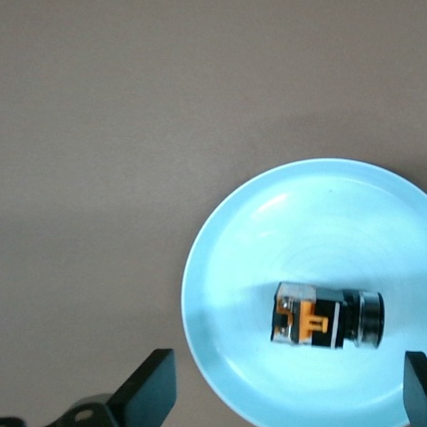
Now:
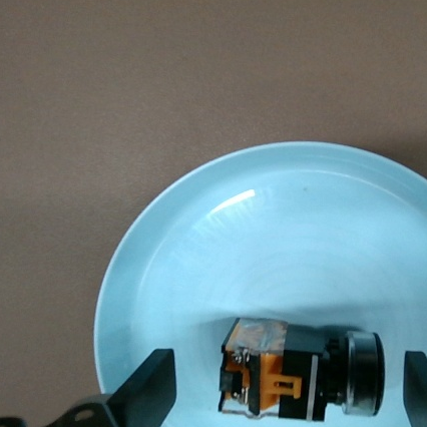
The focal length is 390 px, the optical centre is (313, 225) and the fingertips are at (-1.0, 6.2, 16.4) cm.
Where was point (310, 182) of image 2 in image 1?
[334, 186]
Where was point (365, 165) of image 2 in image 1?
[373, 175]
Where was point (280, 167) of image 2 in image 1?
[313, 175]
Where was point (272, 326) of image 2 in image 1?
[305, 287]
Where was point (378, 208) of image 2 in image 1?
[382, 206]
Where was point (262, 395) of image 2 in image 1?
[300, 330]
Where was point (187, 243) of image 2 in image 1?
[246, 228]
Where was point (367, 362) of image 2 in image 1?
[372, 310]
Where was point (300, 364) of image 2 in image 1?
[327, 309]
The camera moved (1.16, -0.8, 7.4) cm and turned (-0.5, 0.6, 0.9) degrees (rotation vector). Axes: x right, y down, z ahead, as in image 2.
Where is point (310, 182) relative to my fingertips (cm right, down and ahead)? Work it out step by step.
Match in image 1: (334, 186)
Lens distortion: small
Corrected for the turn = (334, 186) rotated by (0.5, -0.6, -0.9) degrees = (329, 182)
Parallax in x = 329 - 310 = 19 px
Pixels from centre = 329 - 313 = 16 px
Depth = (focal length × move right - pixels from centre × move ahead) / parallax = (390 × 1.16 - 16 × 7.4) / 19 = (452.4 - 118.4) / 19 = 334 / 19 = 17.6 cm
Right of the camera = (x - centre x) × depth / focal length = (310 - 313) × 17.6 / 390 = -0.1 cm
Down from the camera = (y - centre y) × depth / focal length = (182 - 225) × 17.6 / 390 = -1.9 cm
From the fingertips = (right, down, depth) - fingertips = (-0.1, -1.9, 17.6) - (-1.0, 6.2, 16.4) = (0.9, -8.1, 1.2) cm
If I closed now, would that point be between the fingertips? no
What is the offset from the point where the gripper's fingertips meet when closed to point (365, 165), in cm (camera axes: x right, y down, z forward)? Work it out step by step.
Match in image 1: (373, 175)
Lens distortion: small
Corrected for the turn = (373, 175) rotated by (0.5, -0.6, -0.9) degrees = (368, 171)
Parallax in y = 171 - 165 = 6 px, too small to triangulate
Depth by eye ≈ 16.2 cm
Right of the camera = (x - centre x) × depth / focal length = (365 - 313) × 16.2 / 390 = 2.2 cm
Down from the camera = (y - centre y) × depth / focal length = (165 - 225) × 16.2 / 390 = -2.5 cm
From the fingertips = (right, down, depth) - fingertips = (2.2, -2.5, 16.2) - (-1.0, 6.2, 16.4) = (3.2, -8.7, -0.2) cm
If I closed now, would that point be between the fingertips? no
